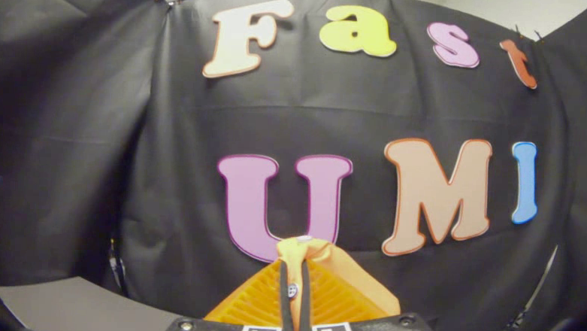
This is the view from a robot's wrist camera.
Question: At what distance from the camera does the booth wall seen at column 337, row 102 appear (centimeters)? Return JSON.
Answer: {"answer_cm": 56.5}

Question: Could you check which is nearer to the camera, pixel column 385, row 255 or pixel column 286, row 92? Return JSON.
Answer: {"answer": "pixel column 385, row 255"}

Question: Tell me: pixel column 377, row 39 or pixel column 334, row 202, which is nearer the camera? Return JSON.
Answer: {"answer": "pixel column 334, row 202"}

